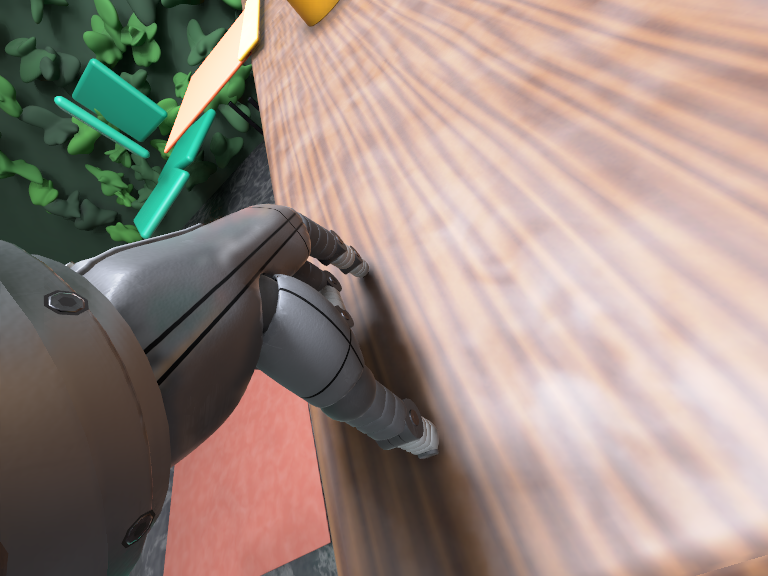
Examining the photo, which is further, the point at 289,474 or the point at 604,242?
the point at 289,474

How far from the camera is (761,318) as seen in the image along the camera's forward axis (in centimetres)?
8.7

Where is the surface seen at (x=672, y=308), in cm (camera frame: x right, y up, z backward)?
(9.4, -0.7, -9.9)

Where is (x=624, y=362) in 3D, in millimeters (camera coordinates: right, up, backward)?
(79, -25, -101)

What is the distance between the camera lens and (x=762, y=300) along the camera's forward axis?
0.088 m

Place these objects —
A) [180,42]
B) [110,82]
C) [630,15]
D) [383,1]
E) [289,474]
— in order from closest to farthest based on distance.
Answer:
[630,15]
[383,1]
[289,474]
[110,82]
[180,42]

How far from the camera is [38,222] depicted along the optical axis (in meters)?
2.565

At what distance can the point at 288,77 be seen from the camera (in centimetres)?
43.8

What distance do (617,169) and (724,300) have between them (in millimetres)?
63

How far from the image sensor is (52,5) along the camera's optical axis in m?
1.778

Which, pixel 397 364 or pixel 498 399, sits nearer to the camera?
pixel 498 399

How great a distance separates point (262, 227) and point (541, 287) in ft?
0.353

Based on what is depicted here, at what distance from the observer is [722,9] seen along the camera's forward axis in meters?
0.127

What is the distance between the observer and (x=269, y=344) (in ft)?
0.239

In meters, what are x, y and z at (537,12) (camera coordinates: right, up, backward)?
(0.096, 0.173, -0.192)

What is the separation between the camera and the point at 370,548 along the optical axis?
12.3 cm

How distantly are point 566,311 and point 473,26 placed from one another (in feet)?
0.754

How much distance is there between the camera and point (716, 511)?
3.09 inches

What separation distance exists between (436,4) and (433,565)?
388 millimetres

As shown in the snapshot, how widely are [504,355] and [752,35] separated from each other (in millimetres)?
155

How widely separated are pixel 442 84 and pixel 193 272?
0.750ft

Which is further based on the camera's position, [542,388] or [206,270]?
[542,388]

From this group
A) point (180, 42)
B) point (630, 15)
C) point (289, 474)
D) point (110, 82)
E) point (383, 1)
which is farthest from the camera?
point (180, 42)
